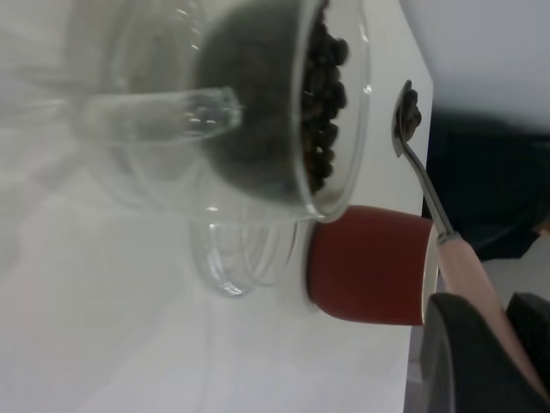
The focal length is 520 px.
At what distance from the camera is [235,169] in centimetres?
18.3

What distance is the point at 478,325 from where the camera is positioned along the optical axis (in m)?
0.110

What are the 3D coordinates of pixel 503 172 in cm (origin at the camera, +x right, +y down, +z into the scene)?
(50.9, -9.2, 121.4)

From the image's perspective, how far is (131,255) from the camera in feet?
0.748

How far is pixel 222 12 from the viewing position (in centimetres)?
26.7

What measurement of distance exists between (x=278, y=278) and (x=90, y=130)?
202mm

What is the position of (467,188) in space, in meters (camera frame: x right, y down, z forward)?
(0.437, -0.058, 1.241)

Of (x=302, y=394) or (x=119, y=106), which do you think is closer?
(x=119, y=106)

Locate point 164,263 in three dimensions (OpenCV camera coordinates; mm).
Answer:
(-55, 24, 250)

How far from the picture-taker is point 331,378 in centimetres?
51.2

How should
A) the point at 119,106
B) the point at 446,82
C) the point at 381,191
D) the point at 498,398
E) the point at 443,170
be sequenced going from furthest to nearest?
the point at 443,170
the point at 446,82
the point at 381,191
the point at 119,106
the point at 498,398

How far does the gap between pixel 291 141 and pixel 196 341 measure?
0.160 m

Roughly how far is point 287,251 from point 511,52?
0.608 metres

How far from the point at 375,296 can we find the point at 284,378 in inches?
3.84

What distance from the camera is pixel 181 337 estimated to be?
271 millimetres

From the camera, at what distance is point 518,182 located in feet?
3.963

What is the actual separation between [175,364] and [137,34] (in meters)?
0.159

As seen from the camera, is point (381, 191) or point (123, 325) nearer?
point (123, 325)

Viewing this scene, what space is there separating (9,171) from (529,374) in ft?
0.513

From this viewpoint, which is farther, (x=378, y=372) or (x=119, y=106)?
(x=378, y=372)

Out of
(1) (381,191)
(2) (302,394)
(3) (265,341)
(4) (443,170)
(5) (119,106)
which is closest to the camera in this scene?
(5) (119,106)

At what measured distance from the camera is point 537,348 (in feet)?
0.331

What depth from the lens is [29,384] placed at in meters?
0.187
